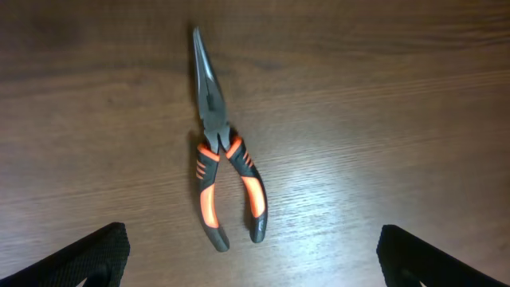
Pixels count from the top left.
With depth held fixed, what translation aligns the gripper with the pliers @ (220, 134) (cm)? Return JSON. Use signs: + is right and up. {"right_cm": -2.3, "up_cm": 0.1}
What is the distance between the camera and the pliers @ (220, 134) (cm)? Return JSON. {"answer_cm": 18.1}
